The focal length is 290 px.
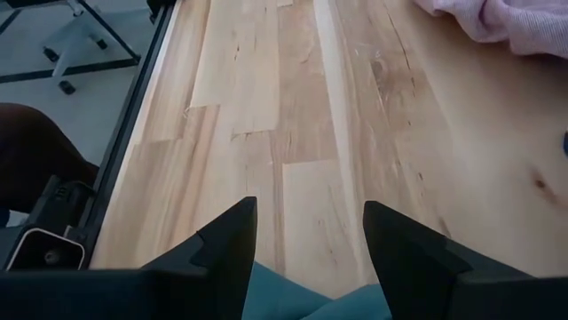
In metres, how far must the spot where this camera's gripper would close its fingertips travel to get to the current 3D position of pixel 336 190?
0.099

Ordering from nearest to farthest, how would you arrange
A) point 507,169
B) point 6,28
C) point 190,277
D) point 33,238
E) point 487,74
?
point 190,277 → point 33,238 → point 507,169 → point 487,74 → point 6,28

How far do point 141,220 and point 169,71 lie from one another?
0.557 ft

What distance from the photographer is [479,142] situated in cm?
21.0

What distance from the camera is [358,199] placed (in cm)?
19.9

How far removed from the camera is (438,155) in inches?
8.23

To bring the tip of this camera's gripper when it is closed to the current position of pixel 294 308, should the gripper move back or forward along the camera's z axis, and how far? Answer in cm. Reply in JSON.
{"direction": "forward", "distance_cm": 4.6}

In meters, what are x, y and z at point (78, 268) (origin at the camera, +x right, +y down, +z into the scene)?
(-0.136, 0.070, 0.187)

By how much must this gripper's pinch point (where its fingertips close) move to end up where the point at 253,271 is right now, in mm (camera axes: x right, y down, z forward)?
(-29, 46, 60)

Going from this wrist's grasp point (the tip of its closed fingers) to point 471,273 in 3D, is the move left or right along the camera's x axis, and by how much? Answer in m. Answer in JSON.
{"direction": "right", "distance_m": 0.027}

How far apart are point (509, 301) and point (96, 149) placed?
1.472 m

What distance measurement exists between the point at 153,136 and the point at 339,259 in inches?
7.52

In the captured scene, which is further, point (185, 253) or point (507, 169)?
point (507, 169)

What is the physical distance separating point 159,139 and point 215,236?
8.23 inches

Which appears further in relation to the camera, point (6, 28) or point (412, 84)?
point (6, 28)

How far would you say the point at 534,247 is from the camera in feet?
0.548

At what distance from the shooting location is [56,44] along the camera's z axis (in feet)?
5.279

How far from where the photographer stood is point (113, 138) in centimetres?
26.4

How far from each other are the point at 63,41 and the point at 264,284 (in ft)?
6.655

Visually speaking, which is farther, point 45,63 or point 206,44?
point 45,63

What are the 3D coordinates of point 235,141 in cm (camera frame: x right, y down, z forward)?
(-4.2, -1.6, 24.2)

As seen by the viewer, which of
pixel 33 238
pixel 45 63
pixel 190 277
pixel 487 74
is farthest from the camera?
pixel 45 63

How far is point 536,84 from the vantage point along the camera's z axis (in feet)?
0.763

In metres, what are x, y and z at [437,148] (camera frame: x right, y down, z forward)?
(0.113, -0.010, 0.212)

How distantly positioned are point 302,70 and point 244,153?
0.105 meters

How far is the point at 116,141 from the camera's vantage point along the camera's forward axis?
0.262 metres

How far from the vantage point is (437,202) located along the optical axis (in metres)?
0.190
